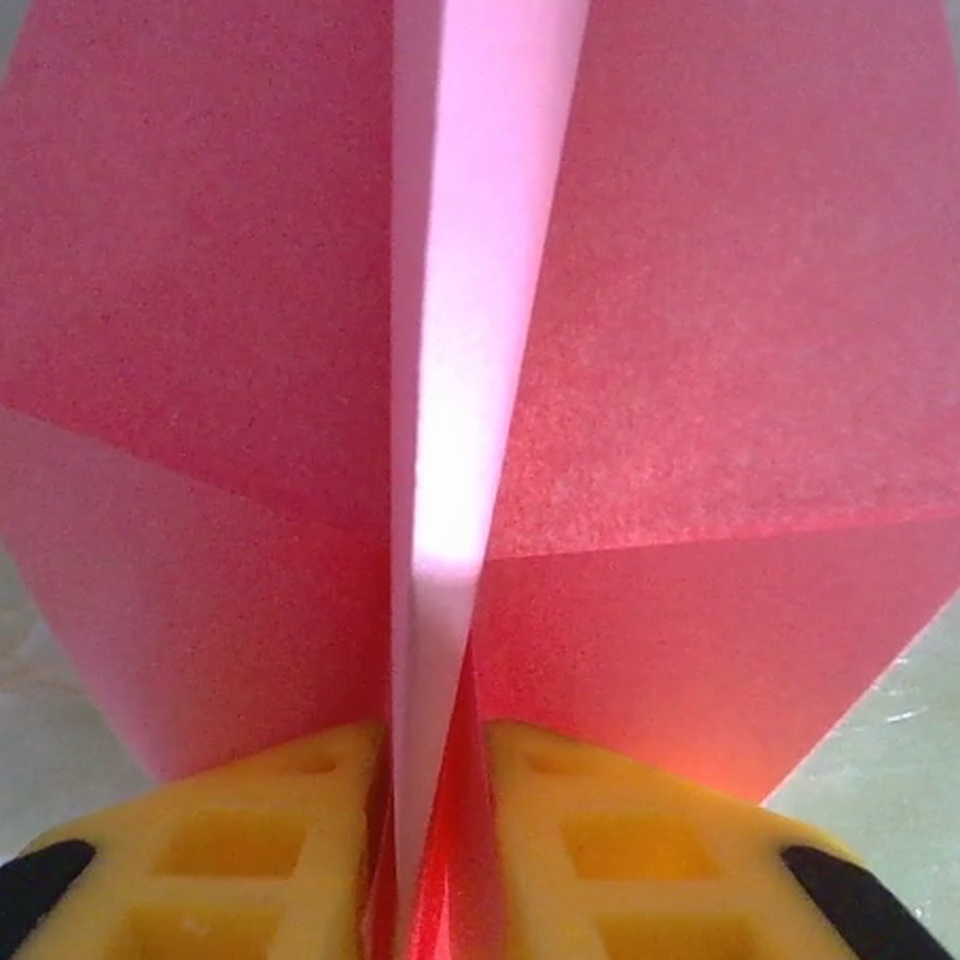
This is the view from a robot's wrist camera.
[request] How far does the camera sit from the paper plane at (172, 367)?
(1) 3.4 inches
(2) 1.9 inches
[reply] (1)
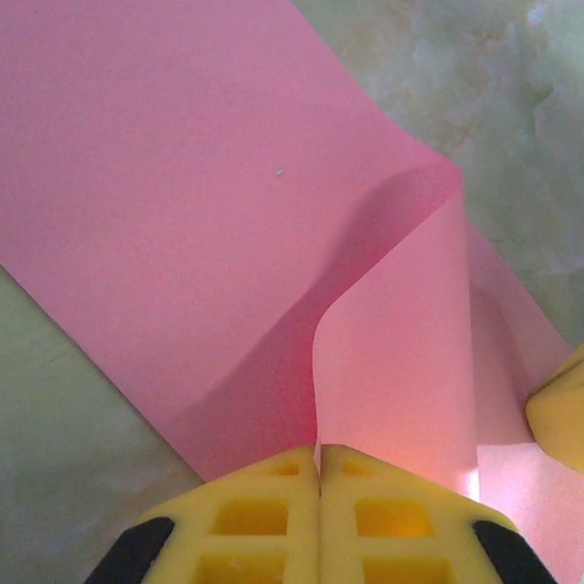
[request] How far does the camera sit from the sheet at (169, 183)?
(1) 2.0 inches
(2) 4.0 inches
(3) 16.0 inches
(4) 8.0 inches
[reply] (2)
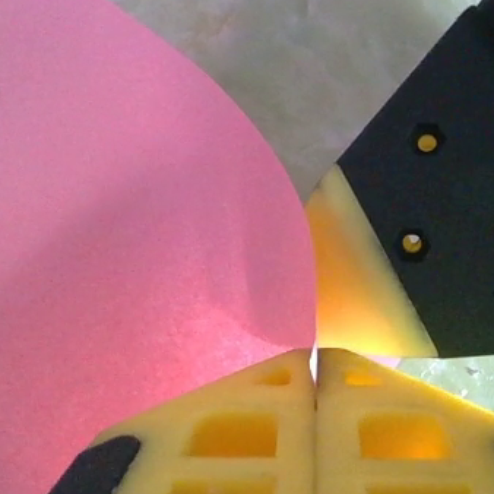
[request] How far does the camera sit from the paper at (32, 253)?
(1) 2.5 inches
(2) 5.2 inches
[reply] (2)
